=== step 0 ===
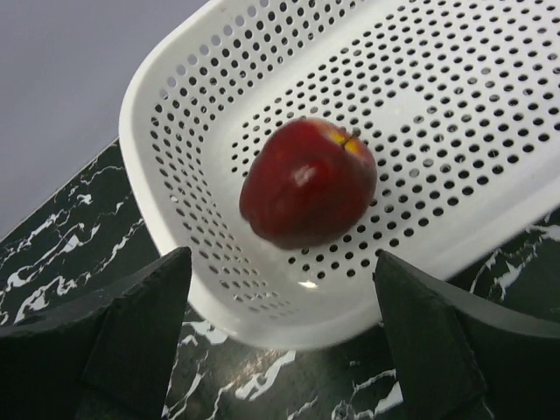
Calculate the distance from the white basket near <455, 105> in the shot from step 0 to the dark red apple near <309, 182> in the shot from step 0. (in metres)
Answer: 0.137 m
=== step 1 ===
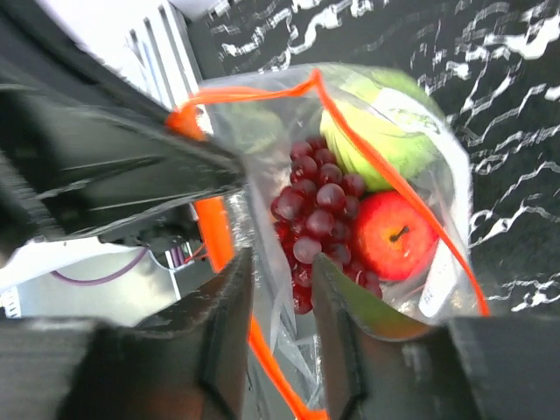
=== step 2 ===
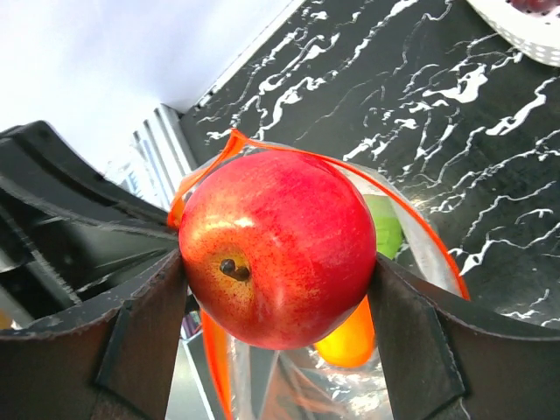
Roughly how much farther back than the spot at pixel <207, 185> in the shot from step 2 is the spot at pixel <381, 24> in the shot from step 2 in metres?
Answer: 0.268 m
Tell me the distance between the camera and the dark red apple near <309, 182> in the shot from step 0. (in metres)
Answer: 0.192 m
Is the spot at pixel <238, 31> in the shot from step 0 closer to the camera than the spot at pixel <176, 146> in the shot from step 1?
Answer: No
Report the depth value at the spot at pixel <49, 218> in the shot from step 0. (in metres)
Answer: 0.363 m
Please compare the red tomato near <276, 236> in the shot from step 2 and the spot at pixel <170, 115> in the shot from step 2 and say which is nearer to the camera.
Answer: The red tomato near <276, 236> in the shot from step 2
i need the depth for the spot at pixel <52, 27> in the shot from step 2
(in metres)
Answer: 0.403 m
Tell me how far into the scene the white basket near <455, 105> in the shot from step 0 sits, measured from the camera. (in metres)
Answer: 0.246 m
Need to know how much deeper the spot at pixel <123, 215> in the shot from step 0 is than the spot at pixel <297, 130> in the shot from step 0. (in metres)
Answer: 0.126 m
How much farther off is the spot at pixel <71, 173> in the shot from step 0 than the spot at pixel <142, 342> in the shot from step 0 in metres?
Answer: 0.280 m
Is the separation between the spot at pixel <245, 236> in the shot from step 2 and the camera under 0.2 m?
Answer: Yes
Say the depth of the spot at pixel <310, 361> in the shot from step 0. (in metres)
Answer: 0.227 m
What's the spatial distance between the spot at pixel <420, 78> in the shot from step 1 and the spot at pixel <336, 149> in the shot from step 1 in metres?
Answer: 0.124 m
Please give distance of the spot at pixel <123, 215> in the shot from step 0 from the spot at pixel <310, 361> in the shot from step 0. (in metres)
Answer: 0.221 m
